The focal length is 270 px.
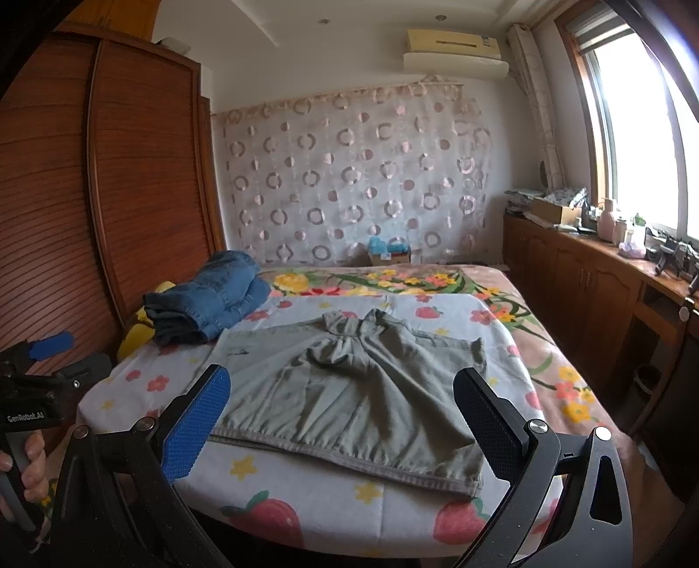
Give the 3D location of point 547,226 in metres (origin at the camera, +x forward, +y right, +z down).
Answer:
(1.291, 1.289, -0.396)

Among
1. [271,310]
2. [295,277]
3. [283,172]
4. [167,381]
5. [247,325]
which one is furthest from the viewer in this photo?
[283,172]

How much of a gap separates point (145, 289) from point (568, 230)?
219.2cm

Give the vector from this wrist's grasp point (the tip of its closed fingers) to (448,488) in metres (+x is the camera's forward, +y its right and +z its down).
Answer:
(0.037, 0.087, 0.130)

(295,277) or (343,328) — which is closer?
(343,328)

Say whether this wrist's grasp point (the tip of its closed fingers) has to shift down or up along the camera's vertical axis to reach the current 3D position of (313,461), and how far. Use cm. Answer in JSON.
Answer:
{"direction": "down", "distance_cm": 13.0}

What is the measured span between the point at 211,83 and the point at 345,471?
116.39 inches

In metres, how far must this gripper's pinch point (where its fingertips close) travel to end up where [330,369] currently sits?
0.233

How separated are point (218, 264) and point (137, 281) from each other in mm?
616

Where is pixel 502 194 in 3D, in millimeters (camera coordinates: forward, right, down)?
(1841, 1328, -787)

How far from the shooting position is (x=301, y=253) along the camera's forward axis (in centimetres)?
230.0

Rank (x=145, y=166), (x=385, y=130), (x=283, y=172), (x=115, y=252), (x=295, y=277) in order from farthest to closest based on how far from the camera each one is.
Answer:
(x=283, y=172) → (x=385, y=130) → (x=295, y=277) → (x=145, y=166) → (x=115, y=252)

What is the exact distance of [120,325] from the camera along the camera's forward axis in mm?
746

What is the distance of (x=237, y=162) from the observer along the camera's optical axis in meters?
2.043

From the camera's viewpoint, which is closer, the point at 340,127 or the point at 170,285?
the point at 170,285

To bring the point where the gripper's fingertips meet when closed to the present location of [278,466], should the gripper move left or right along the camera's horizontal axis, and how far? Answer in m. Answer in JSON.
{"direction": "left", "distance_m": 0.063}

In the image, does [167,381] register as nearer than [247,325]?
Yes

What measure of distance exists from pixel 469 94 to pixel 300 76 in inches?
55.29

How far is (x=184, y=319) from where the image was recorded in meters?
0.406

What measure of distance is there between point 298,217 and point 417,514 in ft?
7.277

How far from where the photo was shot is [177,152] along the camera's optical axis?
1.007 meters

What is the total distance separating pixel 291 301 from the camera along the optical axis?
1.943ft

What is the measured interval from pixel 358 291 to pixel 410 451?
110.6cm

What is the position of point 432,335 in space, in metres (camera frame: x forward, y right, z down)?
(0.402, 0.142, 0.072)

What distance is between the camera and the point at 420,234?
2.090 metres

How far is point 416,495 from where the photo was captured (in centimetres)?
17.4

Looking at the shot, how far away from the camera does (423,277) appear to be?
4.570 ft
